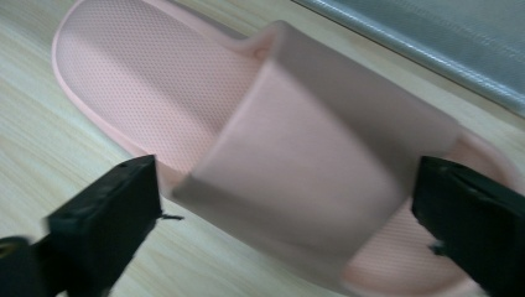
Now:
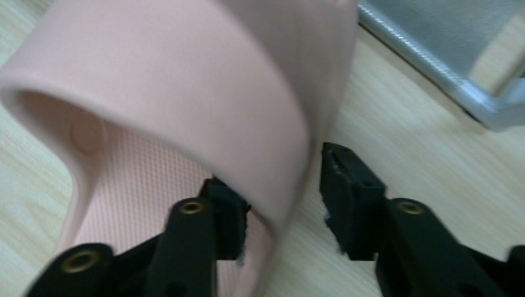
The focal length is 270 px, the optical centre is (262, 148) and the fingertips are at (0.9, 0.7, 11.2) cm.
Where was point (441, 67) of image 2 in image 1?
[504, 90]
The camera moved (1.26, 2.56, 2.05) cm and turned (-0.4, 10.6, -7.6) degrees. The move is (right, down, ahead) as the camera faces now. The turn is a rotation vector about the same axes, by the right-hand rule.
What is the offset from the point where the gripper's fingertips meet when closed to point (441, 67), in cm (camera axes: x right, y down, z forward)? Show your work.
In image 1: (504, 90)
Lens distortion: small
With the camera's turn undone = (504, 90) rotated by (0.4, -10.6, 7.6) degrees = (431, 121)
Parallax in y = 121 - 67 = 54 px
Pixels from centre = 121 - 148 = -27 px
Depth = (focal length × move down - pixels from centre × move ahead) / parallax = (270 × 2.56 - (-27) × 2.05) / 54 = (691.2 - (-55.35)) / 54 = 746.55 / 54 = 13.8 cm
Right of the camera ≈ 9.3 cm
Down from the camera ≈ -4.2 cm
Offset = (right, down, depth) - fingertips = (9.3, -4.2, 13.8) - (0.9, 0.7, 11.2) = (8.4, -4.9, 2.6) cm
Between the fingers? no
